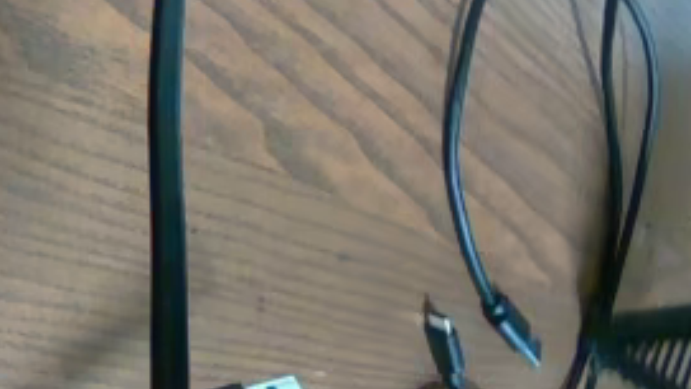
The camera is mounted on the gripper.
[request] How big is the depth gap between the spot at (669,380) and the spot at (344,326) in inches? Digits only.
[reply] 5
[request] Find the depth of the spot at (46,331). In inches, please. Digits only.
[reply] 7
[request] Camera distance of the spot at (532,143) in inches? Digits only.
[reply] 14
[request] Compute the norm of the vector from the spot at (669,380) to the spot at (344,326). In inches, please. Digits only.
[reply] 8
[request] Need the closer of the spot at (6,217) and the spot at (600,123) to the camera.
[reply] spot at (6,217)
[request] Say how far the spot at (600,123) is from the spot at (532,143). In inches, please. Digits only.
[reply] 3
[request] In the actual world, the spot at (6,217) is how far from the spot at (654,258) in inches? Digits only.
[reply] 17
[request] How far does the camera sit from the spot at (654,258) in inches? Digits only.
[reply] 20
